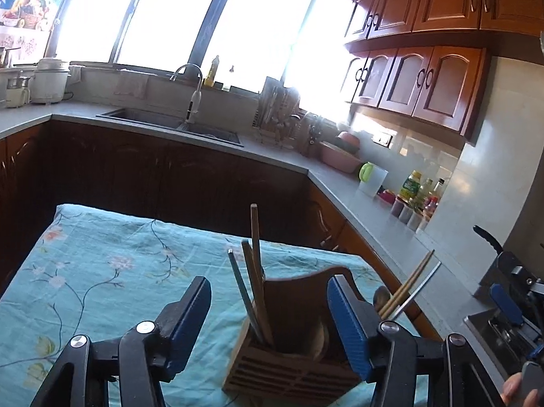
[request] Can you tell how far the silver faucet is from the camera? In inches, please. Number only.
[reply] 52.7
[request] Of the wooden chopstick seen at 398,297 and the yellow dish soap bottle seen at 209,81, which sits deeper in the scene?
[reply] yellow dish soap bottle
